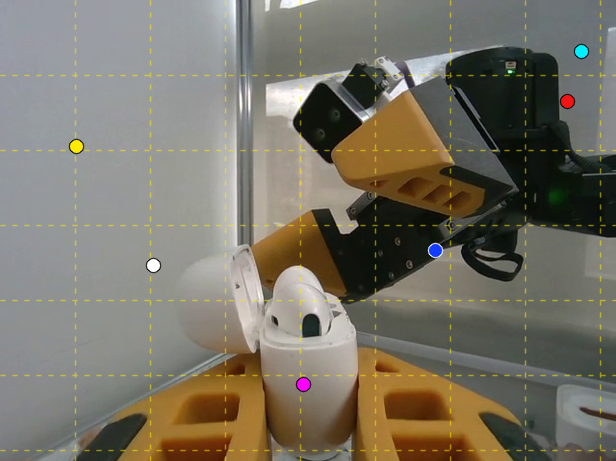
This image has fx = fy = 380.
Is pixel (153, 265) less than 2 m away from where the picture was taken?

Yes

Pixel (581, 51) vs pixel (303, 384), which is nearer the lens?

Pixel (303, 384)

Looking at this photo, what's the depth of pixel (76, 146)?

0.637 m

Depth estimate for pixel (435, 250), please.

0.209 m

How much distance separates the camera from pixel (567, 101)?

0.663 m

